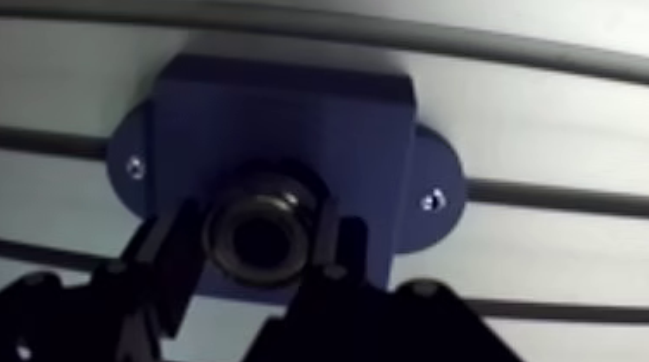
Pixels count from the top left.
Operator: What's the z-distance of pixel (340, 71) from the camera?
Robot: 199 mm
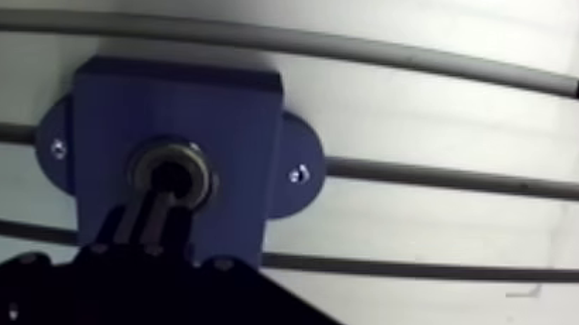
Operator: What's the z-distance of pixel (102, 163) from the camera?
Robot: 192 mm
